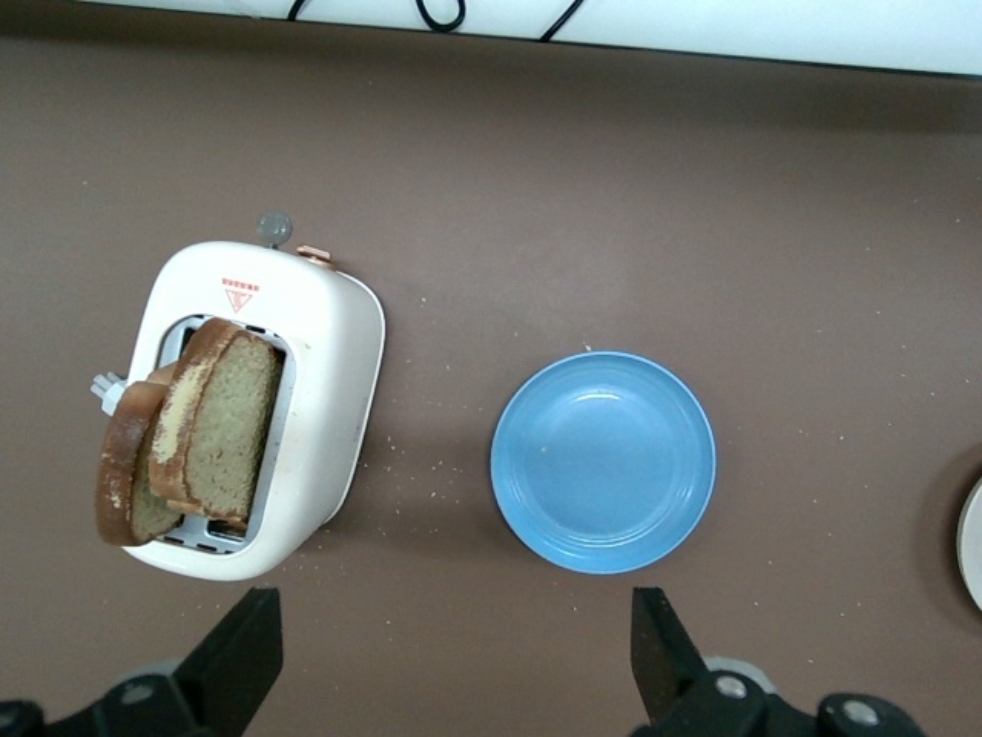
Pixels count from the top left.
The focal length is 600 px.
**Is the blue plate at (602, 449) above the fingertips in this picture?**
yes

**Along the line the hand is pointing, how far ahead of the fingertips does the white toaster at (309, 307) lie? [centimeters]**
about 22.3 cm

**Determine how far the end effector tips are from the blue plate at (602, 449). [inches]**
about 15.4 in

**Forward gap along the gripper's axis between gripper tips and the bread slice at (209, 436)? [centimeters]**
about 15.4 cm

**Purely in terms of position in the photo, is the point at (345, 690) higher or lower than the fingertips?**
lower

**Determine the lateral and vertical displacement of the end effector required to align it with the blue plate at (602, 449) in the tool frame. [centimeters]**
10.6 cm to the right, 3.8 cm down

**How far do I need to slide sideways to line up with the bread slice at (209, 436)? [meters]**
0.143 m to the left

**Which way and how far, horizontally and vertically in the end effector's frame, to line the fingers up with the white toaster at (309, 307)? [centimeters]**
10.9 cm to the left, 8.6 cm up

